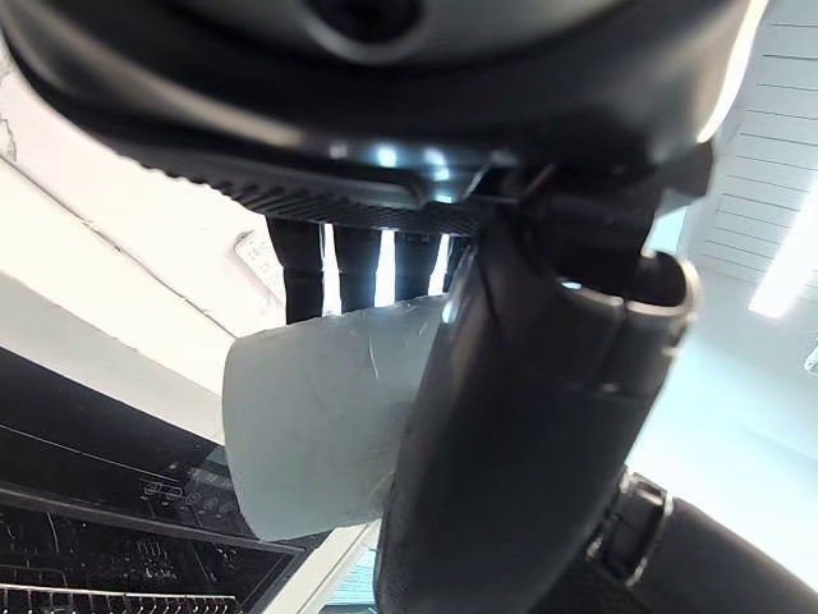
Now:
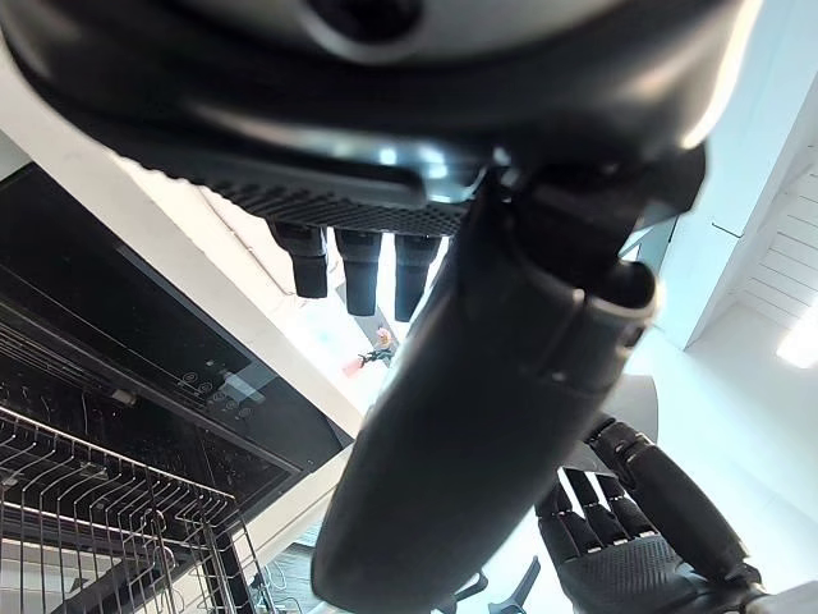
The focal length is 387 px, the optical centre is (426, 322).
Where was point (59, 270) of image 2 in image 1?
out of view
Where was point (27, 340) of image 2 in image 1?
out of view
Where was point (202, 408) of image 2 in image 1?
[175, 517]
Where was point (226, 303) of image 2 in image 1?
[177, 401]
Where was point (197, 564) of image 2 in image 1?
out of view
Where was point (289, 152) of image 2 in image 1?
on the gripper
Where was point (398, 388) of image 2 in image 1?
on the gripper
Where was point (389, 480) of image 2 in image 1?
on the gripper
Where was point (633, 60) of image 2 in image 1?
on the gripper
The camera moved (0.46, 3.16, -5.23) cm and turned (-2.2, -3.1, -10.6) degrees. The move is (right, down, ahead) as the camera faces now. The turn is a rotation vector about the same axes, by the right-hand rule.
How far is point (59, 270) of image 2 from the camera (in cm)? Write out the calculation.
Same point in image 1: out of view, so can't triangulate
Depth by eye ≈ 30.8 cm
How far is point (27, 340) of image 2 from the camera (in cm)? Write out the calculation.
Same point in image 1: out of view, so can't triangulate
Depth by eye ≈ 32.9 cm
